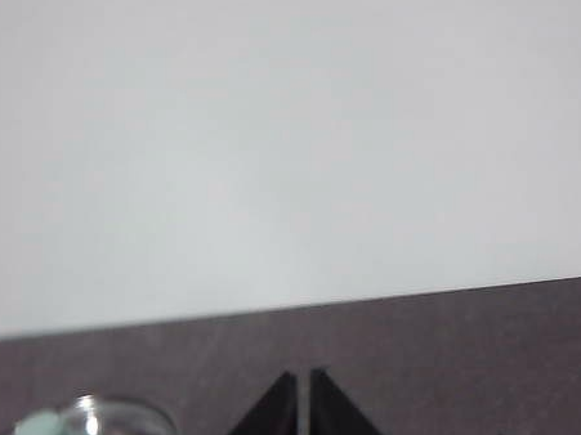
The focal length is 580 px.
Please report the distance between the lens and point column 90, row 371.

It's roughly 77.0 centimeters from the lens.

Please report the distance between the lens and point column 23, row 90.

It's roughly 78.8 centimeters from the lens.

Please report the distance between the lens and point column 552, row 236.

It's roughly 75.3 centimeters from the lens.

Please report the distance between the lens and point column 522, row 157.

It's roughly 72.5 centimeters from the lens.

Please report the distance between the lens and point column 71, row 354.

It's roughly 82.3 centimeters from the lens.

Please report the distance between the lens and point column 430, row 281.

It's roughly 79.8 centimeters from the lens.

